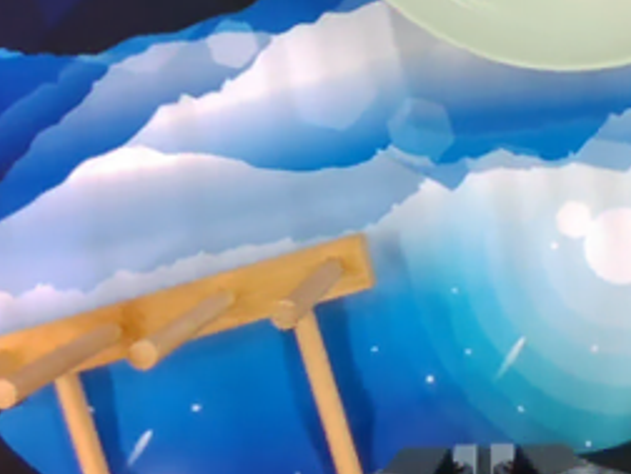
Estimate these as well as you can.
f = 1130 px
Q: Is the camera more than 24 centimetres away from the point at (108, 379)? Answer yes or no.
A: Yes
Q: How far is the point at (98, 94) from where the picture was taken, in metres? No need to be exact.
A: Somewhere near 0.46 metres.
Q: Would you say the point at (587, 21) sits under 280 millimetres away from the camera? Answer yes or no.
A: No
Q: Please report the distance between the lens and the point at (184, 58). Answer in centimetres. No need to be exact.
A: I'd estimate 45 centimetres.
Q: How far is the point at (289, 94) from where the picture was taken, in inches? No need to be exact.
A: Estimated at 18 inches.
